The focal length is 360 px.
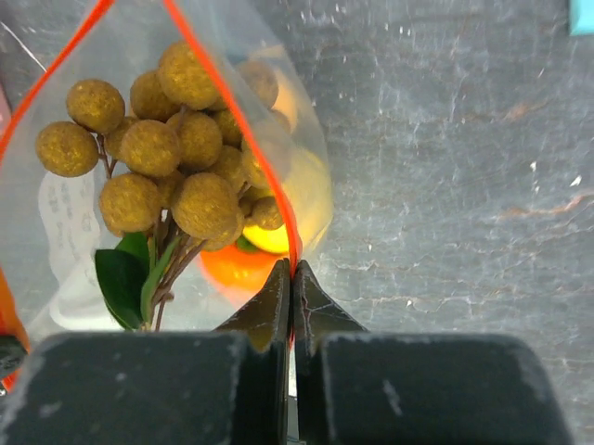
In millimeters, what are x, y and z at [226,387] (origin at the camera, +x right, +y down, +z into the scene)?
(-6, 15, 33)

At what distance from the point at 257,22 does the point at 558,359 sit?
48.5 cm

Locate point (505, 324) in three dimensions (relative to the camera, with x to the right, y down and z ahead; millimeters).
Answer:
(234, 114, 402)

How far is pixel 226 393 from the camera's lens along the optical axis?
33mm

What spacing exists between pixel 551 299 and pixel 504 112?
0.698 feet

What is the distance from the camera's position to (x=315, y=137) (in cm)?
34.8

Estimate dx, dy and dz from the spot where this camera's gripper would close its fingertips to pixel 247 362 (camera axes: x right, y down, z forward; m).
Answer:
(-0.004, -0.001, -0.109)

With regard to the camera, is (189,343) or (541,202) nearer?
(189,343)

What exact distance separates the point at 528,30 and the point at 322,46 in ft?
0.611

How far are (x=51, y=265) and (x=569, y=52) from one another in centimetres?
56.1

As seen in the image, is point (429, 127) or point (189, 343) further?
point (429, 127)

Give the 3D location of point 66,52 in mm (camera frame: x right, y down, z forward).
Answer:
(-214, -160, 334)

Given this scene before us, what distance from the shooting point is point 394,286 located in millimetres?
392

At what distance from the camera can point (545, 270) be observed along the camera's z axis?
1.261 ft

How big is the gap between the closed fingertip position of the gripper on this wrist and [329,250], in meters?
0.236

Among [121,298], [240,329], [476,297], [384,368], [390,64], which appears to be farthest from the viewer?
[476,297]

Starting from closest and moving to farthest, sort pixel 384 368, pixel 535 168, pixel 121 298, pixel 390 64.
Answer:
pixel 384 368
pixel 121 298
pixel 390 64
pixel 535 168

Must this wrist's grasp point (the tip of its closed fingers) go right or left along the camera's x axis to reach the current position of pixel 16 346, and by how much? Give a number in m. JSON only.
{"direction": "left", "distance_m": 0.096}

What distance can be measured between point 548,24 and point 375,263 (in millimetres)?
271

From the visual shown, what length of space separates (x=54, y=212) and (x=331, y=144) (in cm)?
29.8

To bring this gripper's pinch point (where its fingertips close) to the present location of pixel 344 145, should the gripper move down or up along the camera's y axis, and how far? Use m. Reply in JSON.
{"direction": "up", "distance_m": 0.094}

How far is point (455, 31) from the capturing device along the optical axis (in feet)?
1.066

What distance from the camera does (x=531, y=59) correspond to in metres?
0.330

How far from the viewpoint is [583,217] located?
368mm

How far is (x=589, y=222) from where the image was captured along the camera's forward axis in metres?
0.370

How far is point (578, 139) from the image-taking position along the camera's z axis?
348 mm

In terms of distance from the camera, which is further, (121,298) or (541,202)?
(541,202)
